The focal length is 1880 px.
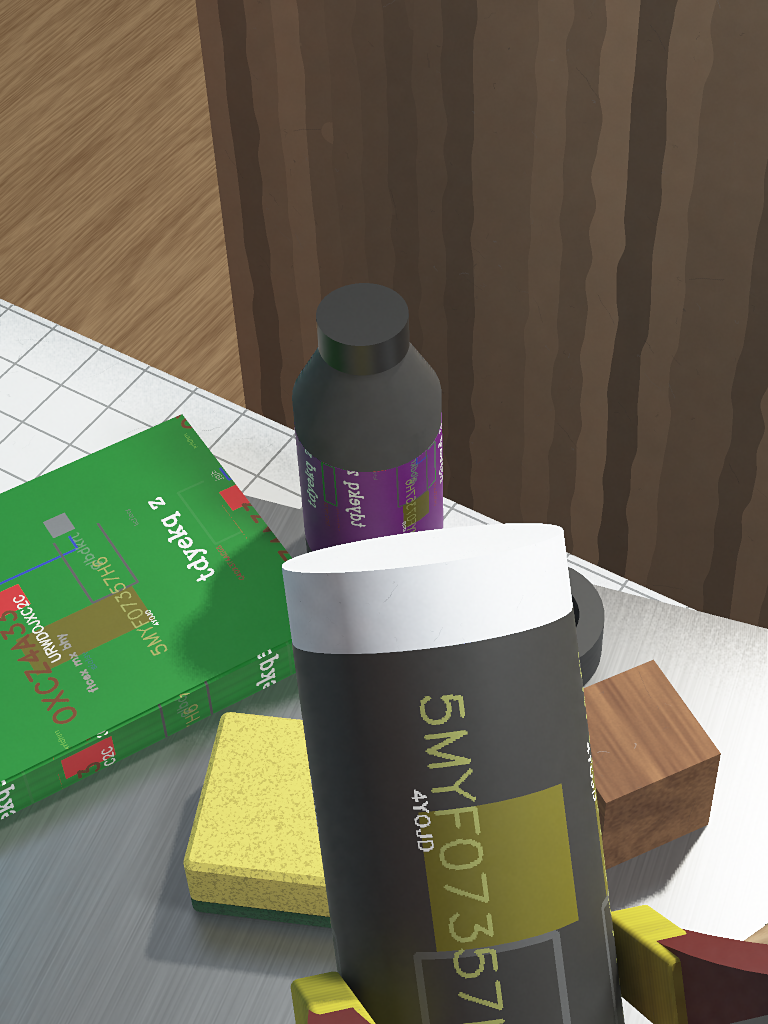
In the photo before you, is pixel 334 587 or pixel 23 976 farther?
pixel 23 976

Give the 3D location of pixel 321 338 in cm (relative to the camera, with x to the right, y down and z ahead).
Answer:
(-2.0, -5.6, 60.7)

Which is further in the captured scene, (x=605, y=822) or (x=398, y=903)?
(x=605, y=822)

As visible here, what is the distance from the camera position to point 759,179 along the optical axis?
0.958m

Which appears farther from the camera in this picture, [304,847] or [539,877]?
[304,847]

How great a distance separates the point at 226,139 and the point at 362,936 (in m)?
0.881

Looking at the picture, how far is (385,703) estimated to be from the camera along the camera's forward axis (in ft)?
1.112

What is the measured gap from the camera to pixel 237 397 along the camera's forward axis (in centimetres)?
195.4

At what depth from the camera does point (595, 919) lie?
35.4 centimetres

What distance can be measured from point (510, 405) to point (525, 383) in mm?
27

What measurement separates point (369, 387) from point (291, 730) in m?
0.114

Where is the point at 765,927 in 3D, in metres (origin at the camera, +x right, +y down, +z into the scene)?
(0.117, 0.128, 0.579)

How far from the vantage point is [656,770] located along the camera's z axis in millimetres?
580

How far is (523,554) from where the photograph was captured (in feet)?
1.119

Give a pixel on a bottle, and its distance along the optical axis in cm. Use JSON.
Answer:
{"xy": [367, 423], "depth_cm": 61.5}

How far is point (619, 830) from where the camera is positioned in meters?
0.589

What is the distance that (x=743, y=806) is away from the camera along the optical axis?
618mm
